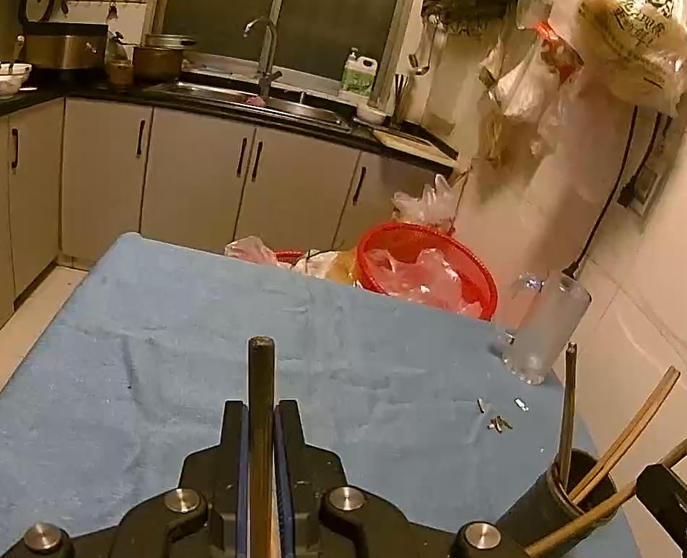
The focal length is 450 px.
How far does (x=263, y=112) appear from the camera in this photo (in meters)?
1.42

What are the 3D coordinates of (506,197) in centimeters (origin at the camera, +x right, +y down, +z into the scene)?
(45.6, -22.3, 115.1)

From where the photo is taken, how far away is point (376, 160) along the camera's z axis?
1.51 m

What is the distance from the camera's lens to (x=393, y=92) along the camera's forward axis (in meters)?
1.89

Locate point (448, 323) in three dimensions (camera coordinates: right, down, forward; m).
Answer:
(0.167, 0.067, 0.685)

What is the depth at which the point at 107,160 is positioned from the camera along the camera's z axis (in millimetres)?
1420

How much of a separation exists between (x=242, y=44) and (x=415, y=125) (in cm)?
87.9

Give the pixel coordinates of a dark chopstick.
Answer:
(260,498)

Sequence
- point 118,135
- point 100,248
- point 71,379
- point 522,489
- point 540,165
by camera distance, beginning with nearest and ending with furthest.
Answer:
point 71,379, point 522,489, point 540,165, point 118,135, point 100,248

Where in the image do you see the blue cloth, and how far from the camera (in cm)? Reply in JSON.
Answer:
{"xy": [110, 419], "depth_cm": 32.5}

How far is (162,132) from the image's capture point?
4.579 feet

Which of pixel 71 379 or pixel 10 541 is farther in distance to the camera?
pixel 71 379

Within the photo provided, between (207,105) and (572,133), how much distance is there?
1150 millimetres

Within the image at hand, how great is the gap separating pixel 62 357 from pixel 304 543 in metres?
0.39

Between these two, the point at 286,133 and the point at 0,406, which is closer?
the point at 0,406

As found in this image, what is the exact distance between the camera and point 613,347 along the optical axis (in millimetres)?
671

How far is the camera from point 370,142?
4.865ft

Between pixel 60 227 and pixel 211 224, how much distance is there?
0.65 meters

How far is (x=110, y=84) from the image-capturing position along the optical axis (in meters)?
1.35
